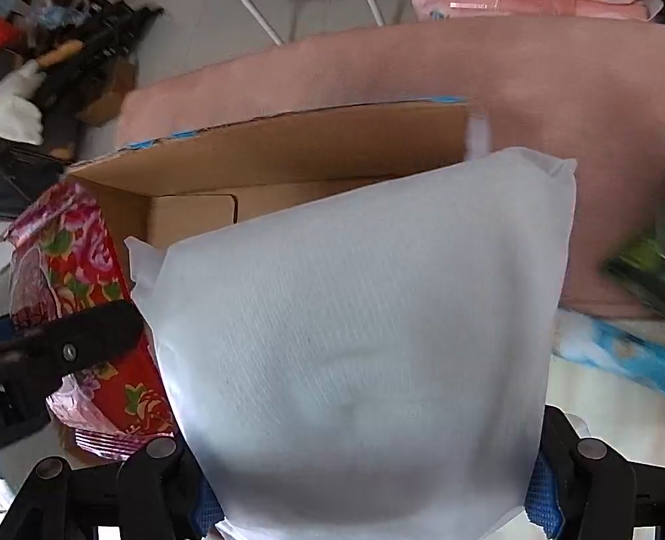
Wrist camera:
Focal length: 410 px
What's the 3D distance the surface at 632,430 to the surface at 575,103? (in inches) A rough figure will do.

9in

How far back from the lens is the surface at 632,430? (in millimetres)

195mm

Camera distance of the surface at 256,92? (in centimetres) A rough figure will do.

32cm

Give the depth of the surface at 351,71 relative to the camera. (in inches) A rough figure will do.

11in

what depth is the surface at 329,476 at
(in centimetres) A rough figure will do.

8cm

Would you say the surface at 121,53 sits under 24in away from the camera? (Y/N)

N

